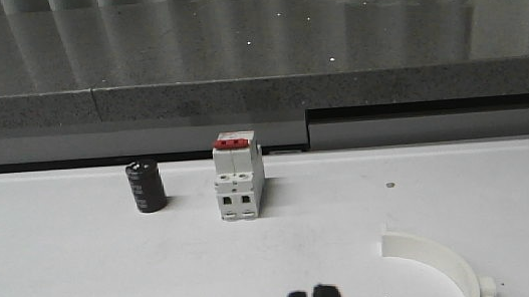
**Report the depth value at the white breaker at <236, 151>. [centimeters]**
The depth is 45.1 centimeters.

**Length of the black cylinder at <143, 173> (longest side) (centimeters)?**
Maybe 5.2 centimeters.

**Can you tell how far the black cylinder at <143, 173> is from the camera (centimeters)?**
Depth: 47.6 centimeters.

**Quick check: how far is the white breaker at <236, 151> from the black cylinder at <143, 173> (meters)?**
They're about 0.098 meters apart.

